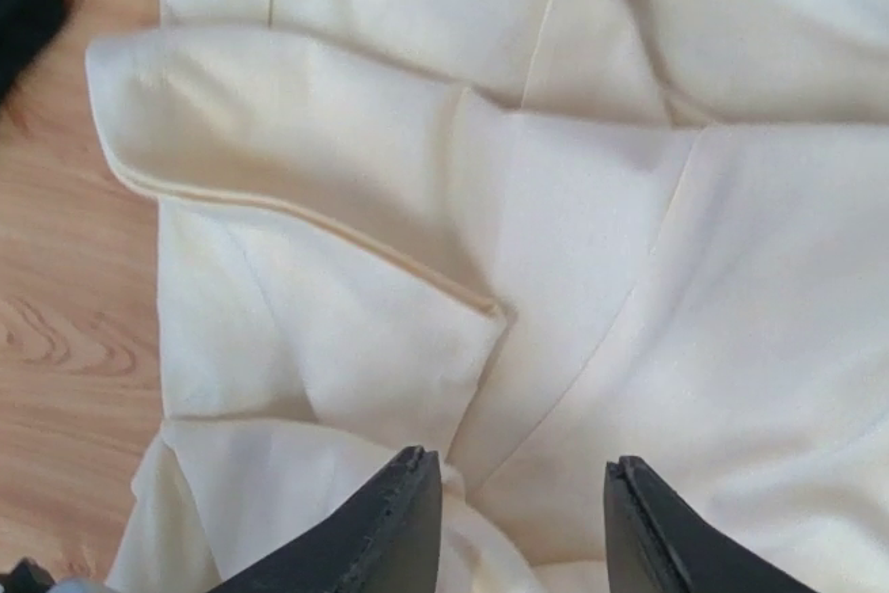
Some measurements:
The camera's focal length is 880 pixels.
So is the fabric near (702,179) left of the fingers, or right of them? Right, no doubt.
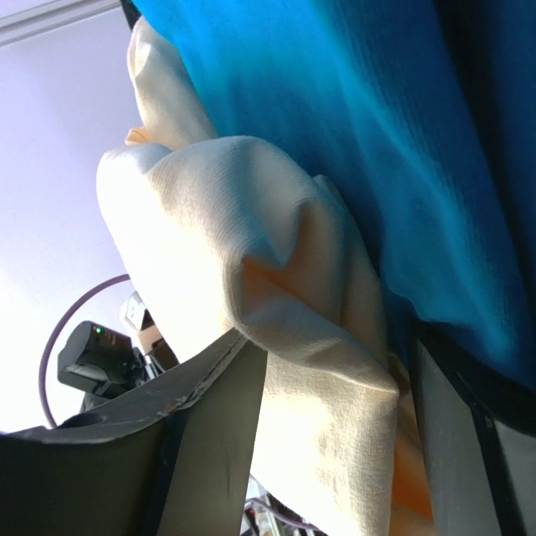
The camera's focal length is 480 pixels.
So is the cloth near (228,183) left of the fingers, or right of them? Left, no doubt.
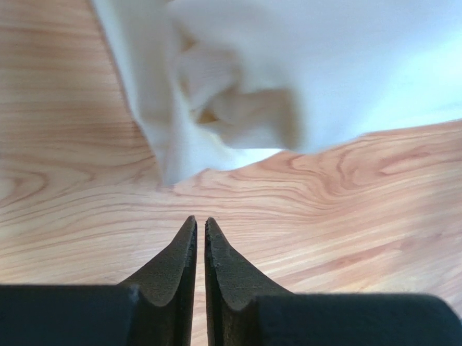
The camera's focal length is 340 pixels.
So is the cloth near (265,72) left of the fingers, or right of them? Right, no doubt.
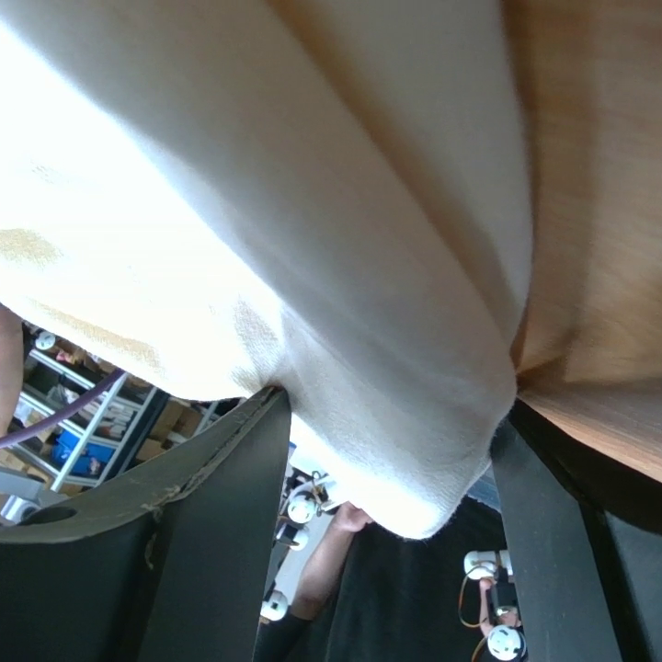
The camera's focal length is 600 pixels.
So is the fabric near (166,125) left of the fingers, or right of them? Left, no doubt.
